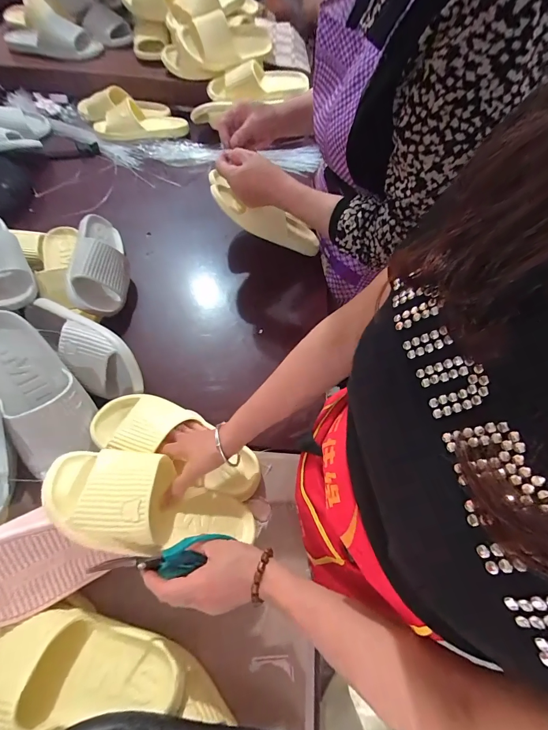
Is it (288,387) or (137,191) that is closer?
(288,387)

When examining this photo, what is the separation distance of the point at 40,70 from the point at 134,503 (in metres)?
1.255

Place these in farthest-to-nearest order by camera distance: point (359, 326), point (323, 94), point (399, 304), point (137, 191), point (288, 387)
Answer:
point (137, 191) → point (323, 94) → point (288, 387) → point (359, 326) → point (399, 304)

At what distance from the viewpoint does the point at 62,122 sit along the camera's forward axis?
3.183ft

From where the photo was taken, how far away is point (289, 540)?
48.6 centimetres

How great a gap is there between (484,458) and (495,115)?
354mm

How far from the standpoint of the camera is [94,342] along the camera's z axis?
52.1 cm

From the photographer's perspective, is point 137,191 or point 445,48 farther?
point 137,191

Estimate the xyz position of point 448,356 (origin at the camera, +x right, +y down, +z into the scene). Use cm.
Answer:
(9.5, -0.5, 18.4)

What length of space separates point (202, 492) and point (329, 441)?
0.210m

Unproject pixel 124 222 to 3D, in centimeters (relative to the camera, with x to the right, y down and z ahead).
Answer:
(-33.9, -32.5, 76.9)

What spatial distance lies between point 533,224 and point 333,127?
0.409 metres

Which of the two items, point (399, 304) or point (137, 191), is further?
point (137, 191)

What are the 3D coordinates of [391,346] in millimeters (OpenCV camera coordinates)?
(72, -11, 206)

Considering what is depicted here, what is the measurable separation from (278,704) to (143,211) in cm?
93.2

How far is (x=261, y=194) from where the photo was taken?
0.535 meters

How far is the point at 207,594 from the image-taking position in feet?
1.131

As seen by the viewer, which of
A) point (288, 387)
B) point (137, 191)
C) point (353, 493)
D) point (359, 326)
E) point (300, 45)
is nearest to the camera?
point (353, 493)

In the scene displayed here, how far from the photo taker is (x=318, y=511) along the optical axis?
0.366 metres

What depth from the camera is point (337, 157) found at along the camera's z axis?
1.601ft

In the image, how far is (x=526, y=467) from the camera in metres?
0.150

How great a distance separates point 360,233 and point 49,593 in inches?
23.29

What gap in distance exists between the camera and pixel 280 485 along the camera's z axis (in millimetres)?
518
